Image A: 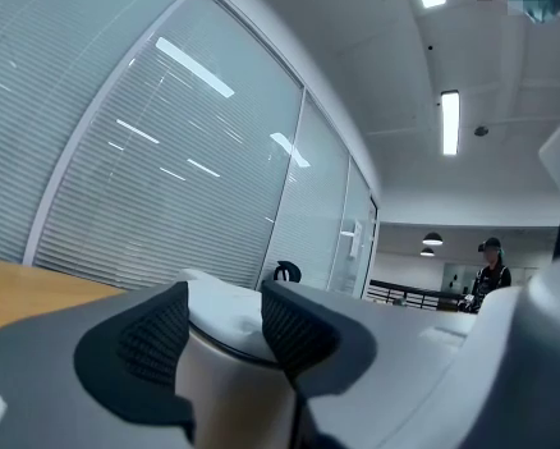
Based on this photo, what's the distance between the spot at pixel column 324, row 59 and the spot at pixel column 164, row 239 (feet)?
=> 8.1 feet
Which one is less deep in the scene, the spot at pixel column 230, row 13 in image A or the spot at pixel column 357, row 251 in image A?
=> The spot at pixel column 230, row 13 in image A
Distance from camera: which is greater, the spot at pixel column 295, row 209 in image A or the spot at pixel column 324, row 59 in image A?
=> The spot at pixel column 324, row 59 in image A
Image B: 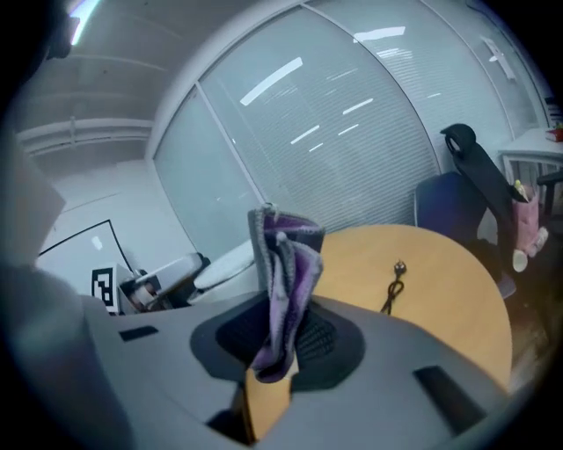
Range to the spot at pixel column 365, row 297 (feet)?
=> 0.9 feet
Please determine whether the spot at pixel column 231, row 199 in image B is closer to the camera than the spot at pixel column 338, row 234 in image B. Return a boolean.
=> False
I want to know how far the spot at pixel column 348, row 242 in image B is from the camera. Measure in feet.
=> 1.9 feet
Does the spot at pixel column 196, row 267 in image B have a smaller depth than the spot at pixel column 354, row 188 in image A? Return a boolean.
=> True
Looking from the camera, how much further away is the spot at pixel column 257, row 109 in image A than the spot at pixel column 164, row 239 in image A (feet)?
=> 1.1 feet
